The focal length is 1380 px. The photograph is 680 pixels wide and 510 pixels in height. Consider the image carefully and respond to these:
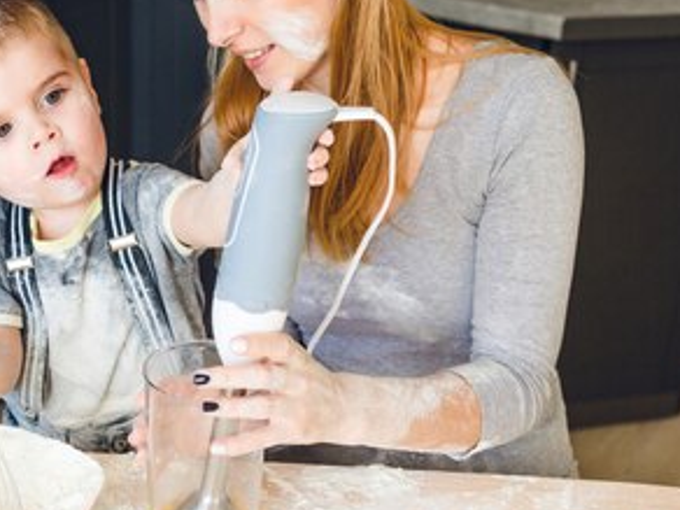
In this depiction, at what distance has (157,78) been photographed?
269 centimetres

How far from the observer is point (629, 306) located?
2617 millimetres

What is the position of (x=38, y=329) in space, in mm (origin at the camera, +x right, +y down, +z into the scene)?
(-290, 72, 1317)

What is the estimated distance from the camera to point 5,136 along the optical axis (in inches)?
48.0

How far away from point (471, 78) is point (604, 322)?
130cm

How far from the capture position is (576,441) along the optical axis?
2.72m

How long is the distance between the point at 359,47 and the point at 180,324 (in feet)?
1.06

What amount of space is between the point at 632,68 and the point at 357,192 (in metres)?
1.11

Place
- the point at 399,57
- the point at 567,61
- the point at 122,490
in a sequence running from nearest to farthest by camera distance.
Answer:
the point at 122,490, the point at 399,57, the point at 567,61

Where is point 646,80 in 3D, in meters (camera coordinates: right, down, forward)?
(0.52, -0.30, 2.38)

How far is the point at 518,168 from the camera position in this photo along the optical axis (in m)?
1.35

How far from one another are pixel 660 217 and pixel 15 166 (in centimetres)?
157

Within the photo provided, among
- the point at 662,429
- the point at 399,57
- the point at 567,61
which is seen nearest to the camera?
the point at 399,57

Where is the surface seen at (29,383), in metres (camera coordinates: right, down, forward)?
(-0.30, 0.12, 1.33)

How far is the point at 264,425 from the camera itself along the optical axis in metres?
1.03

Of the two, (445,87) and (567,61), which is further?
(567,61)

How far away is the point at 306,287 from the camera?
58.2 inches

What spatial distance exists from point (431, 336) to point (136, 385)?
0.32m

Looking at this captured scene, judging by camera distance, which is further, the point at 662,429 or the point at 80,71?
the point at 662,429

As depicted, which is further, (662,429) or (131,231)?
(662,429)

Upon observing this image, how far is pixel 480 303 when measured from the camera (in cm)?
134

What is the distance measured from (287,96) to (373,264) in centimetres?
49

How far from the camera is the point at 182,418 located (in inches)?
39.8
